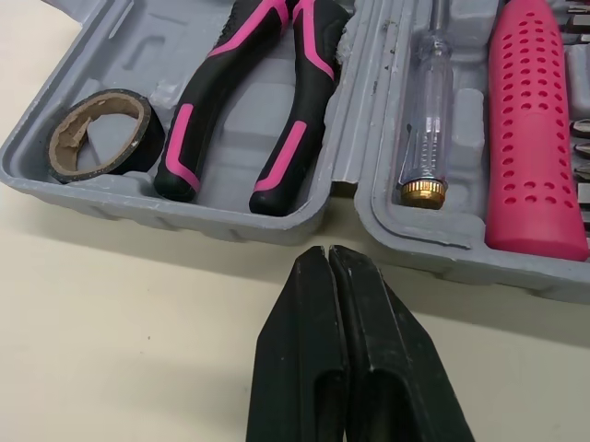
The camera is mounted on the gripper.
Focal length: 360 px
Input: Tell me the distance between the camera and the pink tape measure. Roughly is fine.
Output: pink tape measure not visible
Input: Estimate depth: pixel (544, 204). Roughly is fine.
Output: 92 millimetres
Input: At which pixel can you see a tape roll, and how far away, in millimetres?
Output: (98, 133), 140 millimetres
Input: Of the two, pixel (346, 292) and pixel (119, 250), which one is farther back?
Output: pixel (119, 250)
